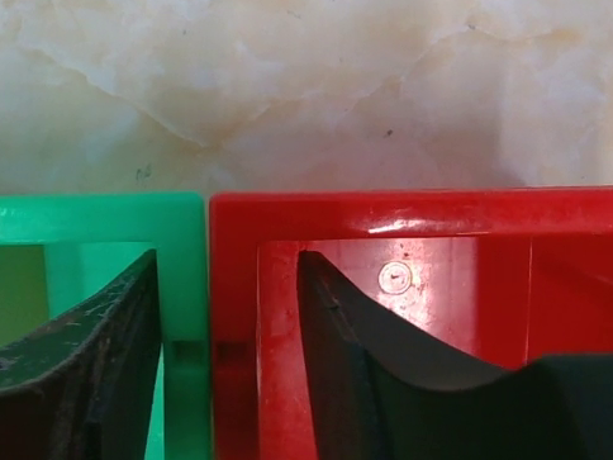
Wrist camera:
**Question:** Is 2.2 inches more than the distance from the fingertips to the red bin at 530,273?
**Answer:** No.

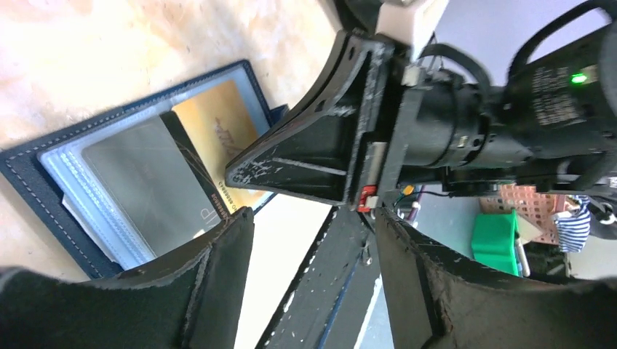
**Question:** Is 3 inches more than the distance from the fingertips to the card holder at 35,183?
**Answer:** No.

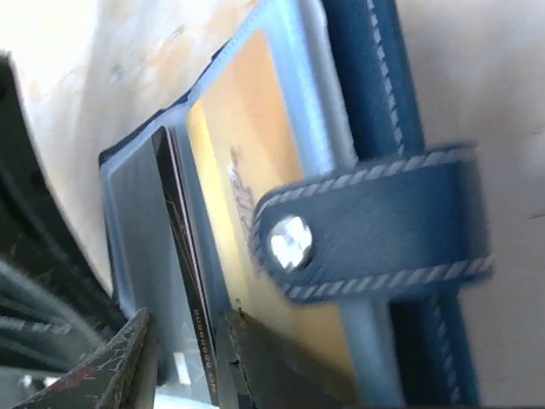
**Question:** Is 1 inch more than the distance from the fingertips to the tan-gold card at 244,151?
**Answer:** No.

